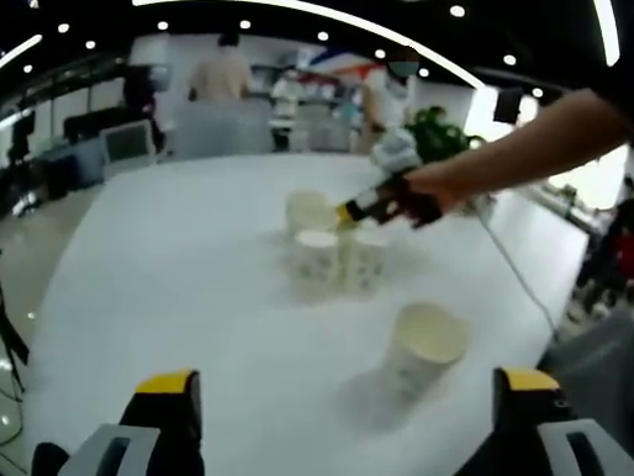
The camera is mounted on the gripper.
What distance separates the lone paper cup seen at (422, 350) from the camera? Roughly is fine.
The camera is 7 inches from the lone paper cup seen at (422, 350).
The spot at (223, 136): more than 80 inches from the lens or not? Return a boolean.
false
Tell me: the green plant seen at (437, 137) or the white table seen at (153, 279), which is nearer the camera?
The white table, by the look of it.
